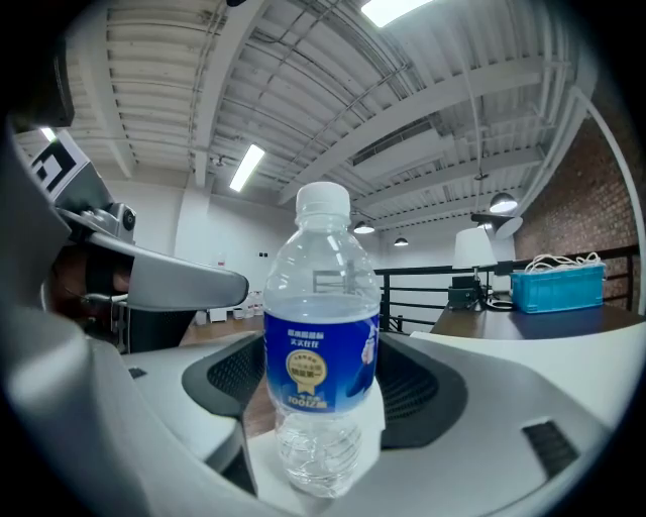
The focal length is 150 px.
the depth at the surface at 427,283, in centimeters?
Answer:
391.5 centimeters
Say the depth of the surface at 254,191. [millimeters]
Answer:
3023 millimeters
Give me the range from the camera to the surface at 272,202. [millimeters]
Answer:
3262 millimeters
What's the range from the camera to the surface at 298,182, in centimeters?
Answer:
264.8 centimeters
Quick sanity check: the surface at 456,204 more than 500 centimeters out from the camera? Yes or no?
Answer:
no
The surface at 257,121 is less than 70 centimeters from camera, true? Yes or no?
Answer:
no
